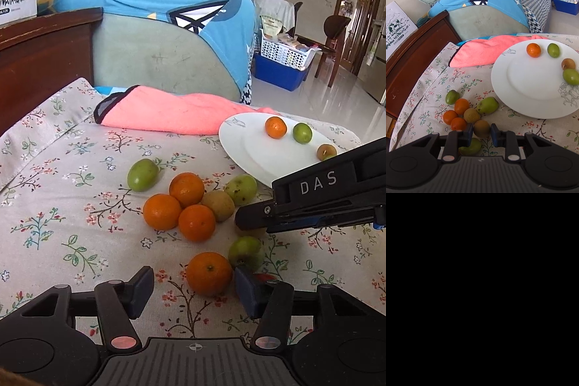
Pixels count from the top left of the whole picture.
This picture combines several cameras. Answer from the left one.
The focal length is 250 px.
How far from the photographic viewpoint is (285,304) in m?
0.077

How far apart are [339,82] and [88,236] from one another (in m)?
3.302

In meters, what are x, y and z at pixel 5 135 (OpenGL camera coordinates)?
(-0.242, 0.079, -0.245)

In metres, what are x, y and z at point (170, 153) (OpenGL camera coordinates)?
(-0.027, 0.048, -0.295)

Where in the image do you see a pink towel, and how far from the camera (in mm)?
(163,111), 333 mm

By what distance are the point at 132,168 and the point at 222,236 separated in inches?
4.18

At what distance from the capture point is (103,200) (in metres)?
0.226

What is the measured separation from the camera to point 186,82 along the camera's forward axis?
1.514ft

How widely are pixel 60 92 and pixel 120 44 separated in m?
0.171

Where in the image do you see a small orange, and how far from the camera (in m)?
(208,273), 0.160 m

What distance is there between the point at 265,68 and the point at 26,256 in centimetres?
189.5

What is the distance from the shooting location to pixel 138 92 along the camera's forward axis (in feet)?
1.142

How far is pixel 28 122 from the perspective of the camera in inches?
10.91

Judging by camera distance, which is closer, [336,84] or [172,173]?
[172,173]

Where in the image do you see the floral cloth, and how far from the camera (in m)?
(31, 198), 0.220 m

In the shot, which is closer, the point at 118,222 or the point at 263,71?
the point at 118,222

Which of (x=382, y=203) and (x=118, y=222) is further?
(x=118, y=222)

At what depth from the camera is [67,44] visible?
13.10 inches

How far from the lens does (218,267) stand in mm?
163

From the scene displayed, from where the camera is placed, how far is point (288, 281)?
182mm

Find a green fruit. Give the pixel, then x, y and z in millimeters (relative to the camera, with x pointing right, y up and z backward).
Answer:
[245, 252], at (39, -44, -176)
